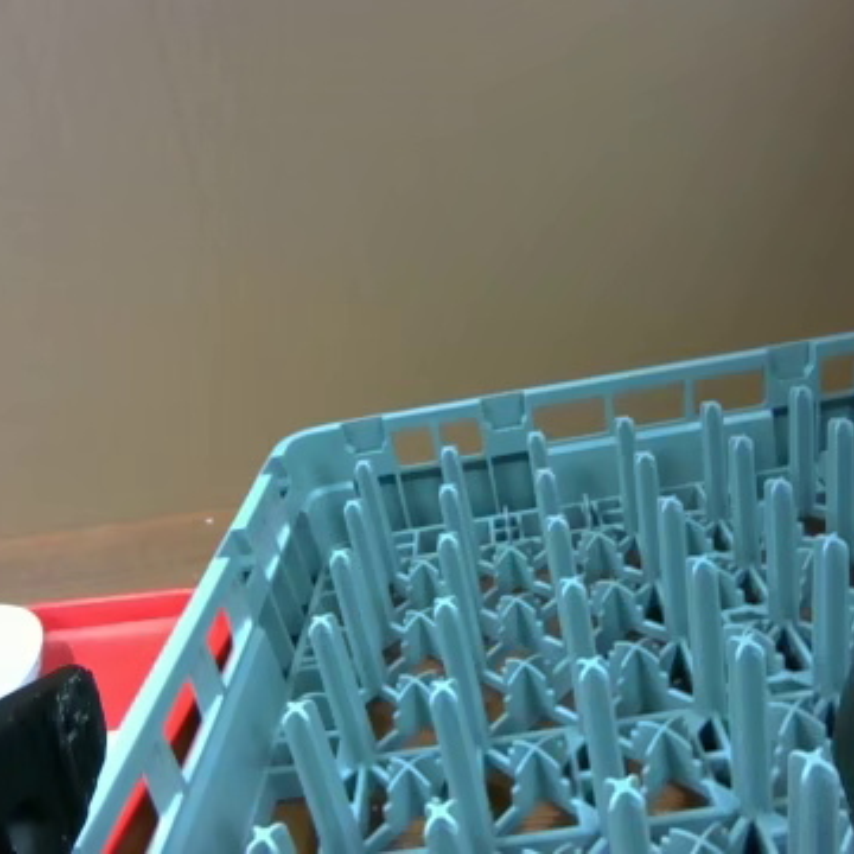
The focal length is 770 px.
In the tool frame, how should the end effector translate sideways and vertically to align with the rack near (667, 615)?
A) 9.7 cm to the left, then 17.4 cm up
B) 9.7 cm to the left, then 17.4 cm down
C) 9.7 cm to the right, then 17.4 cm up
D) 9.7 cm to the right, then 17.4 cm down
D
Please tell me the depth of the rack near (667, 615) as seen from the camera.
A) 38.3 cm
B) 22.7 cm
A
